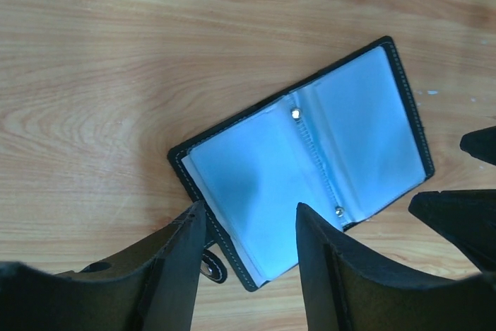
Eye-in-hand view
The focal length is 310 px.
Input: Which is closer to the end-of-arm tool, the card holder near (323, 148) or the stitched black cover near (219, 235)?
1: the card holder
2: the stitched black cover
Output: 2
